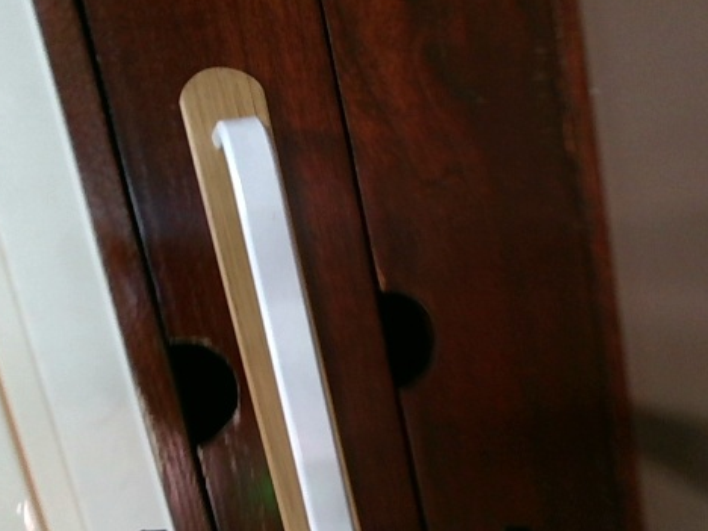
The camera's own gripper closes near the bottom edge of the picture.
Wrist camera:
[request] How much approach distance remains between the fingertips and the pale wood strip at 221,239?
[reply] approximately 5.3 centimetres
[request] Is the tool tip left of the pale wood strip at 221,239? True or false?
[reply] false
